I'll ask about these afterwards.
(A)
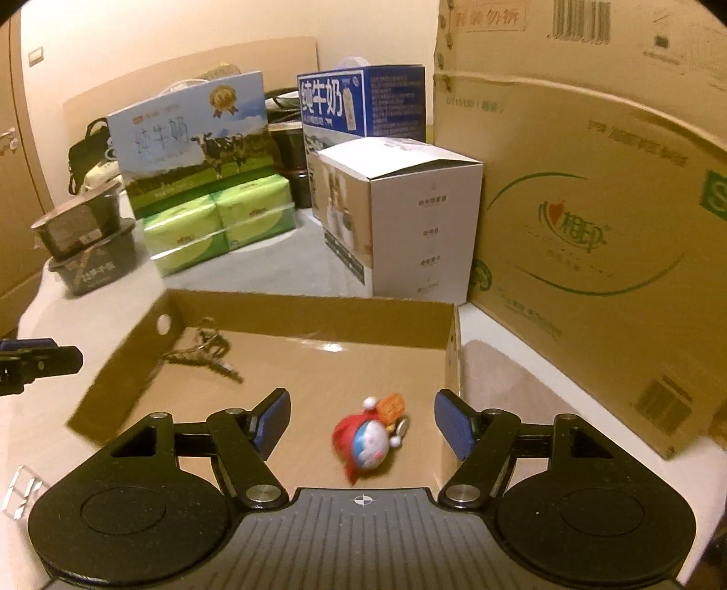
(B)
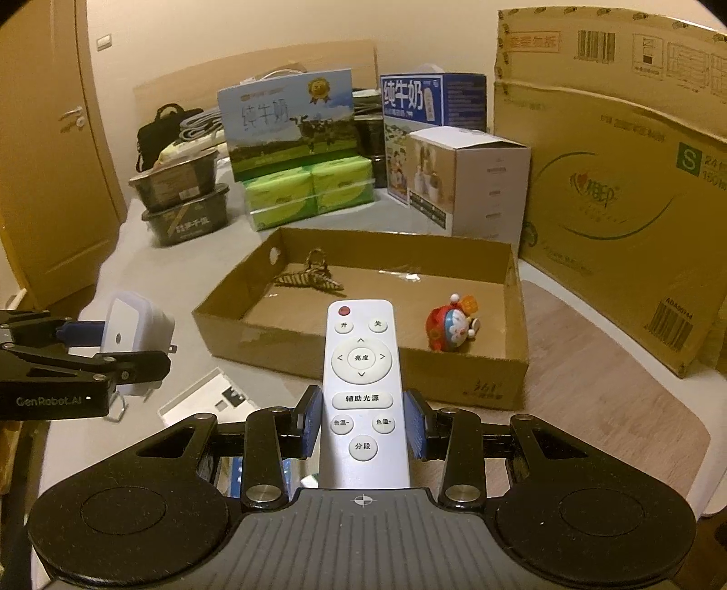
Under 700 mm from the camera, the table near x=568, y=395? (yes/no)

Yes

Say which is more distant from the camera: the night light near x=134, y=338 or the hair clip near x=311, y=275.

The hair clip

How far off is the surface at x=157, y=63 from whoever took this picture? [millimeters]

1085 mm

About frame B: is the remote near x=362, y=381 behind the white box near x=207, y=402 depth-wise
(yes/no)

No

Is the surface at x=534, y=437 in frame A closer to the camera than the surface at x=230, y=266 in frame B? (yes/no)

Yes

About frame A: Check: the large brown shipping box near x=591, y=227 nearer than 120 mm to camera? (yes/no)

No

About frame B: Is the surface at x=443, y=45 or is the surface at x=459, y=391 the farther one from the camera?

The surface at x=443, y=45

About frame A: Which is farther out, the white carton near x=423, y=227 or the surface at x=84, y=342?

The surface at x=84, y=342

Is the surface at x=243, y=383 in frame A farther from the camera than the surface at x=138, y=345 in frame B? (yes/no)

Yes

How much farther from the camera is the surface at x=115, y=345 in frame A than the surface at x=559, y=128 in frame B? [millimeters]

50 mm

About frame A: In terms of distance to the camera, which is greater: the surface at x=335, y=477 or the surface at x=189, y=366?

The surface at x=189, y=366

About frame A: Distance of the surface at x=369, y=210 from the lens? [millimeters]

277 mm

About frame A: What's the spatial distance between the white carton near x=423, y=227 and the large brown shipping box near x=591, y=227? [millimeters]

157 mm

